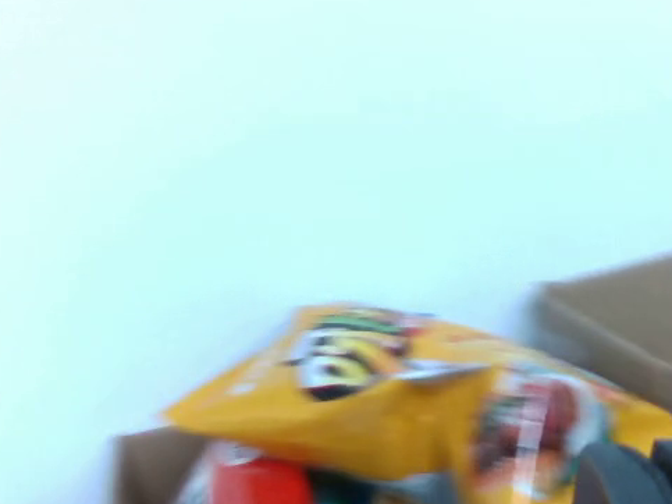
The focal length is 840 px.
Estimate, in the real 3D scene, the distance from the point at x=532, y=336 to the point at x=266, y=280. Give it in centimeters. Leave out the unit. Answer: 22.2
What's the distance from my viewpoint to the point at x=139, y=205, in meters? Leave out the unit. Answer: 0.593
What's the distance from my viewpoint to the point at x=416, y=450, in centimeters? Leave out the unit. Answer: 46.0
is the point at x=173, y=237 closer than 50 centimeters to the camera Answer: no
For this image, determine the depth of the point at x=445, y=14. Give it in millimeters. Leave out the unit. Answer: 619
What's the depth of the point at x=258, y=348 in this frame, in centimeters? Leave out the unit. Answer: 63.8
